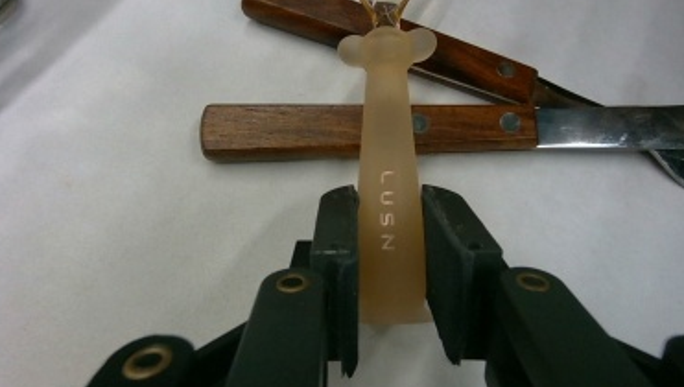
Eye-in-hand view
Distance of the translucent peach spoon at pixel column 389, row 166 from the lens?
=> 3.4 inches
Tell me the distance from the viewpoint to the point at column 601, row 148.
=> 4.7 inches
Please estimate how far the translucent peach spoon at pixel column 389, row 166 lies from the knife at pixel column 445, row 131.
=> 1.4 inches
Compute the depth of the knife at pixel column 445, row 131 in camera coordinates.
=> 4.5 inches
